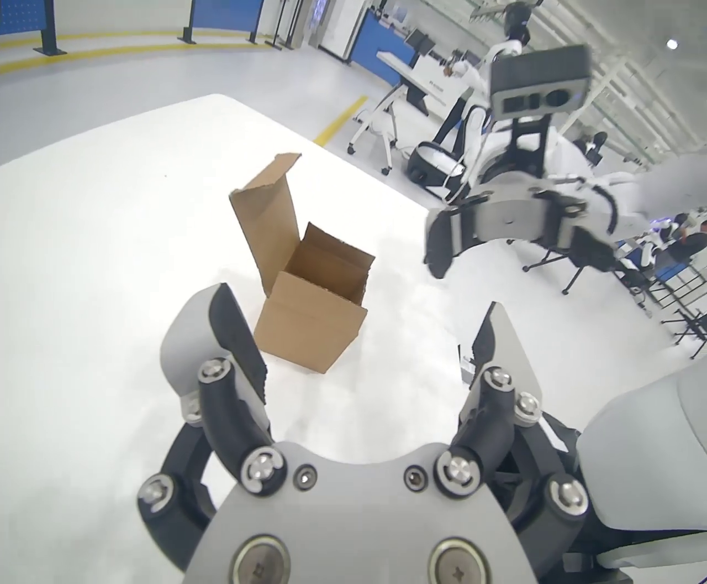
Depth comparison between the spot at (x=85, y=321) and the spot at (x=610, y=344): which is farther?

The spot at (x=610, y=344) is more distant.

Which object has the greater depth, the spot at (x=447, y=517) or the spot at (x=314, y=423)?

The spot at (x=314, y=423).

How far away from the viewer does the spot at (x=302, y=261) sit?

Maybe 27.1 centimetres.

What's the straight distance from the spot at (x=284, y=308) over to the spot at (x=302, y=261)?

Close to 7.9 centimetres.

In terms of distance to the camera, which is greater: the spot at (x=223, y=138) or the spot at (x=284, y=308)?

That would be the spot at (x=223, y=138).

